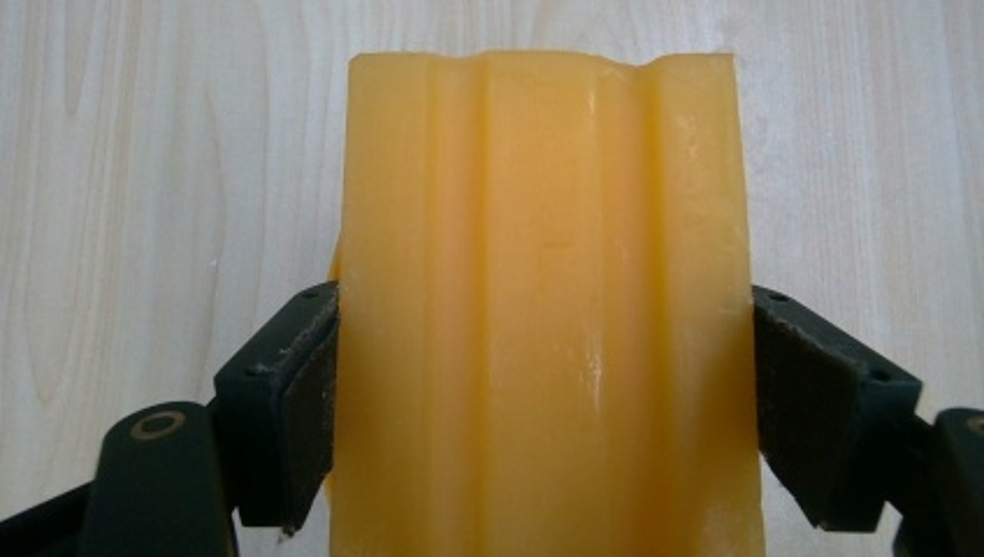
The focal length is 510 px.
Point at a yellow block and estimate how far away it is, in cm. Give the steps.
Pixel: (544, 418)
Edge pixels: (342, 305), (750, 305)
Span in the image = 750 − 342 = 408 px
Physical span ≈ 6.6 cm
Distance from the camera = focal length × physical span ÷ span in the image = 510 × 6.6 ÷ 408 = 8.2 cm
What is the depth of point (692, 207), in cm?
8.2
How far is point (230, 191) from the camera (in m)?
0.177
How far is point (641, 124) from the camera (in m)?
0.086
